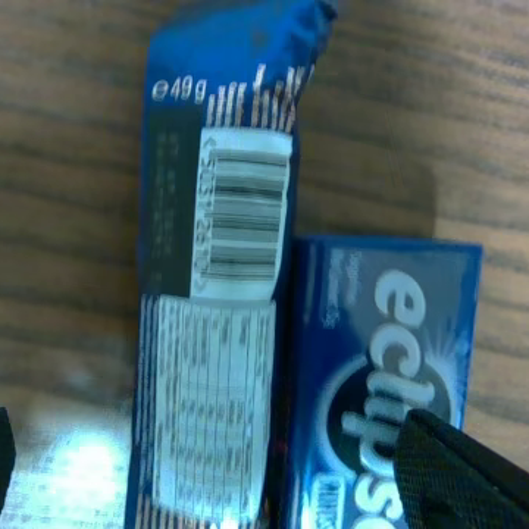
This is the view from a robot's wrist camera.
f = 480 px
Is the barcode at (244, 155) within 40mm of the gripper's line of approach?
1. Yes 2. No
2

Is the blue Eclipse gum pack at (384, 307) within 30mm of the gripper's line of approach?
1. Yes 2. No
2

Is the Oreo packet at (234, 52) within 40mm of the gripper's line of approach?
1. No 2. Yes
1

